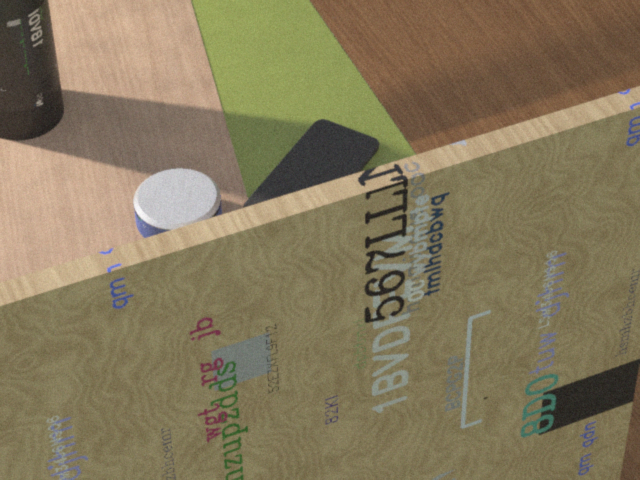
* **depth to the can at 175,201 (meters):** 1.8
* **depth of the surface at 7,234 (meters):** 1.8
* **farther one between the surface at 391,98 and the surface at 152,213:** surface at 391,98
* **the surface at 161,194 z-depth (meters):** 1.8
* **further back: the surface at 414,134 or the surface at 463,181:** surface at 414,134
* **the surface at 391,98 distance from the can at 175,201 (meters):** 1.2
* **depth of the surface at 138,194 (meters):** 1.8
